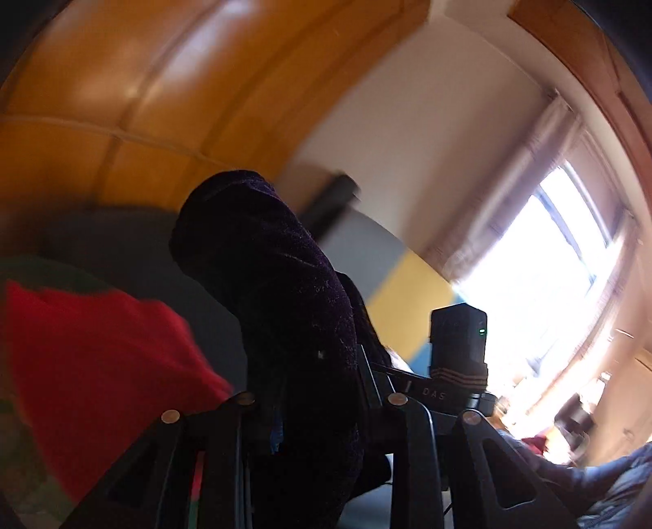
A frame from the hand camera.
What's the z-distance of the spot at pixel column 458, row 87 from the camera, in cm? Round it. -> Close to 108 cm.
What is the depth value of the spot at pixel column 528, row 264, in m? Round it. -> 1.18 m, roughly.
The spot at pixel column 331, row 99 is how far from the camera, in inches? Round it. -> Roughly 45 in from the viewpoint.
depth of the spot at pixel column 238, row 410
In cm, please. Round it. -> Somewhere near 7 cm.
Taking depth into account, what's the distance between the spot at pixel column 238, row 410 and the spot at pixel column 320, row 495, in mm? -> Best guess: 59 mm.
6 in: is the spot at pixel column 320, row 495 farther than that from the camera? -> Nope.
